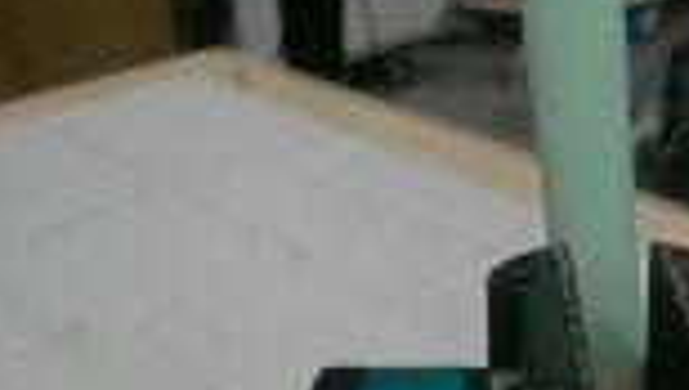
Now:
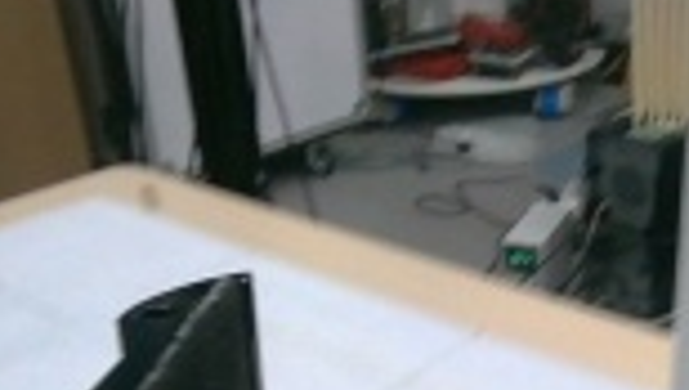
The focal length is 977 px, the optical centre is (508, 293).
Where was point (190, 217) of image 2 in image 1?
[280, 97]
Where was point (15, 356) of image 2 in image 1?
[117, 210]
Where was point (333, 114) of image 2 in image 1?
[416, 25]
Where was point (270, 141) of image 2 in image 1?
[354, 48]
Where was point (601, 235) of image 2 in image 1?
[677, 157]
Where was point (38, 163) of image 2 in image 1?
[128, 58]
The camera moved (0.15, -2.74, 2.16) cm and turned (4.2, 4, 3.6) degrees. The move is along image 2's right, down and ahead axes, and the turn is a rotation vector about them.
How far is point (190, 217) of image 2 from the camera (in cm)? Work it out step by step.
Same point in image 1: (280, 97)
Lens distortion: small
Without the rotation = (280, 97) rotated by (-4.2, -4, -3.6) degrees = (200, 184)
Shift in y = 184 - 217 = -33 px
Pixels from centre = 184 - 293 = -109 px
Depth = (focal length * move down - pixels from centre * move ahead) / shift = (977 * (-2.74) - (-109) * 2.16) / (-33) = (-2676.98 - (-235.44)) / (-33) = -2441.54 / (-33) = 74.0 cm
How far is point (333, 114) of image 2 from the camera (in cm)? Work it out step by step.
Same point in image 1: (416, 25)
Lens distortion: small
Without the rotation = (416, 25) rotated by (-4.2, -4, -3.6) degrees = (334, 107)
Shift in y = 107 - 114 = -7 px, too small to triangulate
Depth by eye ≈ 282.1 cm
